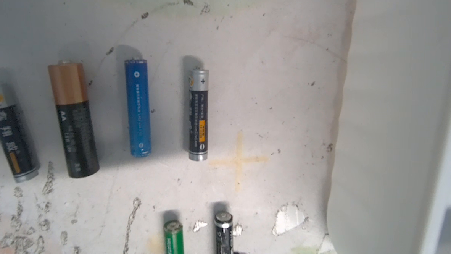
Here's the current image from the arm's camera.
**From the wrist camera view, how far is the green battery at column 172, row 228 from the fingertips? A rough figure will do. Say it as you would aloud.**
Four centimetres.

